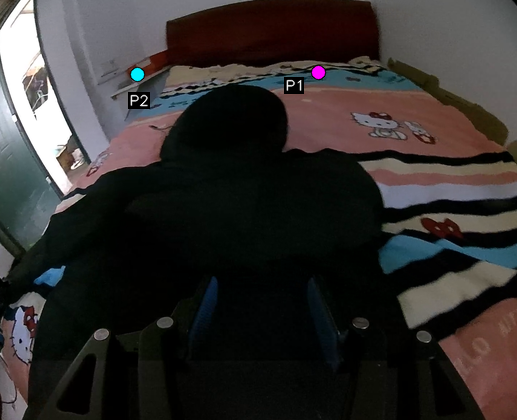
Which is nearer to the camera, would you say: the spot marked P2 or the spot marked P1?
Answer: the spot marked P1
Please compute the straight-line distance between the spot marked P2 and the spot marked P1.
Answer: 1164 mm
